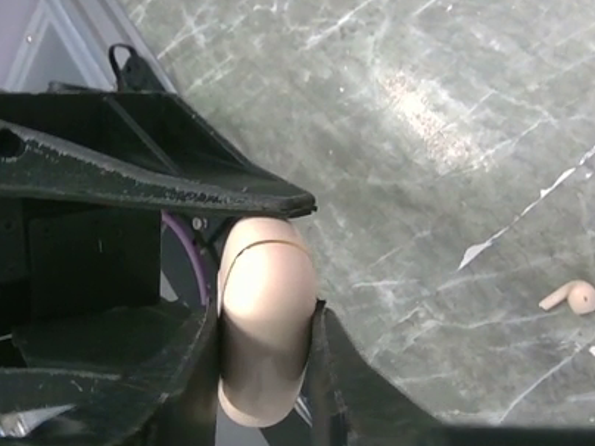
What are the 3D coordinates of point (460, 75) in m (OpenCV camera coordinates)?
(0.100, -0.090, 0.361)

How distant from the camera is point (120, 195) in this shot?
15.1cm

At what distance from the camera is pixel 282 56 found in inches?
17.70

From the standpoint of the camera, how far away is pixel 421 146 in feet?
1.242

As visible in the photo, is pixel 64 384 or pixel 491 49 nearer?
pixel 64 384

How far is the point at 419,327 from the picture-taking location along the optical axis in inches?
15.05

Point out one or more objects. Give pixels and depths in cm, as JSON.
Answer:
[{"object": "tiny beige short-stemmed plastic earbud", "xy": [572, 296], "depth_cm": 31.2}]

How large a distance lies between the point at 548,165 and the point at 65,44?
0.532 metres

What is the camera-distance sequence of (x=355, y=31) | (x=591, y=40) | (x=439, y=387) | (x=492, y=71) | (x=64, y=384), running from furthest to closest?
1. (x=355, y=31)
2. (x=439, y=387)
3. (x=492, y=71)
4. (x=591, y=40)
5. (x=64, y=384)

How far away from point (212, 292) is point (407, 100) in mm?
229

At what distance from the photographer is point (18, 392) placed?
0.559 feet

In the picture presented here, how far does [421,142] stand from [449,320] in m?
0.116

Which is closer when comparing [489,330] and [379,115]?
[489,330]

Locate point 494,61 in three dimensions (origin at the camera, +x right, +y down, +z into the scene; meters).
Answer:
(0.116, -0.096, 0.348)

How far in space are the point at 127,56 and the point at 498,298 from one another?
41.6 centimetres

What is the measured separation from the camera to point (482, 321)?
35.6 centimetres

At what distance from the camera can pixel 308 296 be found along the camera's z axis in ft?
0.455

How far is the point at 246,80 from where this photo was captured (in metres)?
0.473
